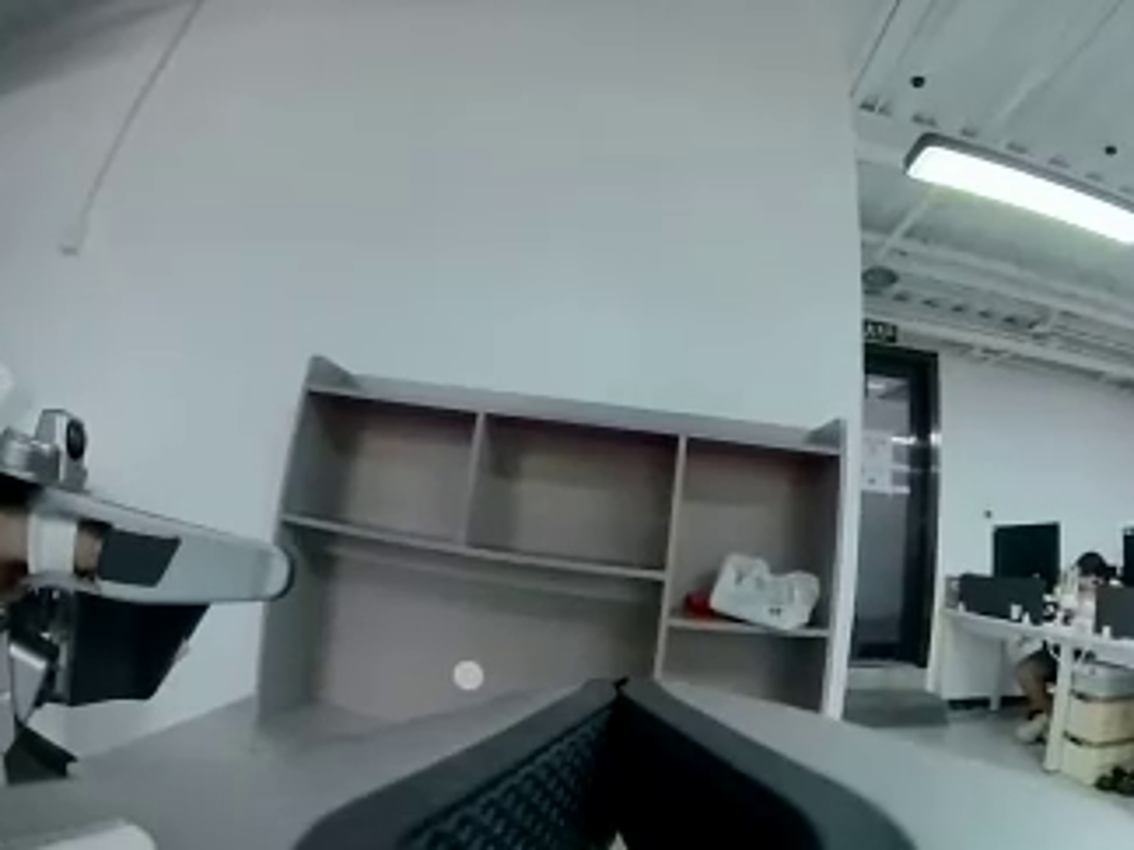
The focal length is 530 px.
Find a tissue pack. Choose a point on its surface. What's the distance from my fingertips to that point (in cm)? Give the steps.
Where the fingertips would meet: pixel (601, 676), depth ~ 10.7 cm
Tissue pack: pixel (764, 592), depth ~ 75.3 cm
Forward = object depth - fingertip depth = 75.3 - 10.7 = 64.6 cm
Right of the fingertips ~ 20.1 cm
Down from the fingertips ~ 19.3 cm
Distance = sqrt(forward**2 + right**2 + down**2) = sqrt(64.6**2 + 20.1**2 + 19.3**2) = 70.4 cm
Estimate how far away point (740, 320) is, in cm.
95.8
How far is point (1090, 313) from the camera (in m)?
2.783
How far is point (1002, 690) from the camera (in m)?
3.297
